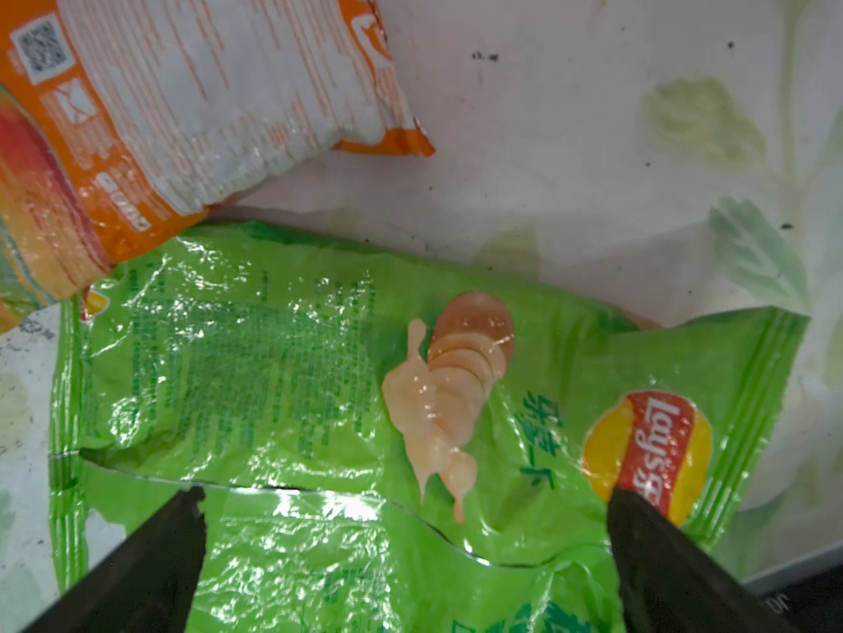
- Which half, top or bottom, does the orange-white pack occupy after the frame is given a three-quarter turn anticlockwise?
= top
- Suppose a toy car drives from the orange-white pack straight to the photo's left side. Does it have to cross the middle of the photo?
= no
